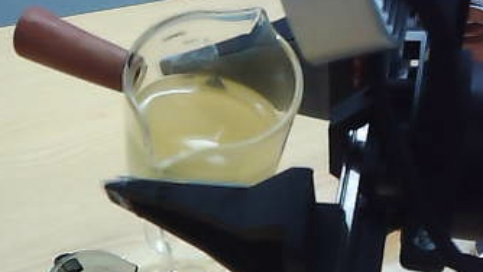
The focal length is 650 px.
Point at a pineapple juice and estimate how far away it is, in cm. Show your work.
Location: (204, 123)
Edges: (132, 123), (285, 132)
Apparent span = √((285 - 132)² + (132 - 123)²) = 153 px
Physical span ≈ 5.0 cm
Distance from the camera = focal length × physical span / apparent span = 650 × 5.0 / 153 = 21.2 cm
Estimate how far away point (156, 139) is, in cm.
21.4
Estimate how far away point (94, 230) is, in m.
0.54
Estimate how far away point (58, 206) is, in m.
0.56
